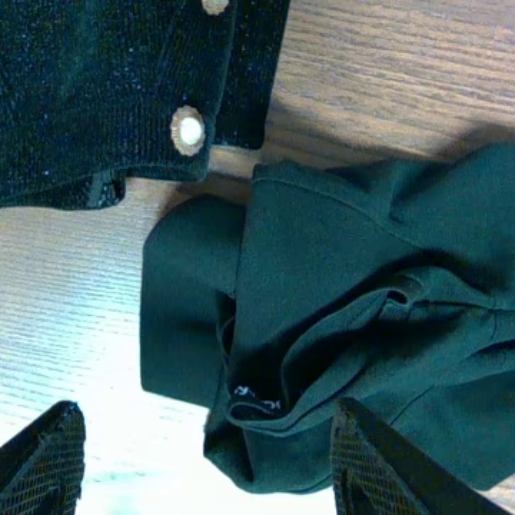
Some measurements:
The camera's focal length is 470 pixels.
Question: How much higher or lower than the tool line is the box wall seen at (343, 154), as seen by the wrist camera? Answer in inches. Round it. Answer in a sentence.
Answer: I can't find the box wall in this picture.

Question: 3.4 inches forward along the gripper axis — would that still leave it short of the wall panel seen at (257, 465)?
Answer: I can't see the wall panel here.

Question: Give a pixel on a pale button, and its distance along the optical axis in inches.
Answer: (189, 130), 9 inches

